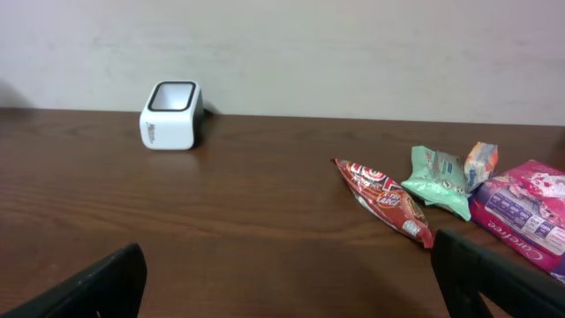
Which way is the packet at pixel (380, 193) from the fingertips, left or right, and how far? [centimetres] Tell me briefly. Answer: 12.1 cm to the right.
Would the packet at pixel (380, 193) remain out ahead of the end effector after it moves 10 cm forward? True or false? Answer: True
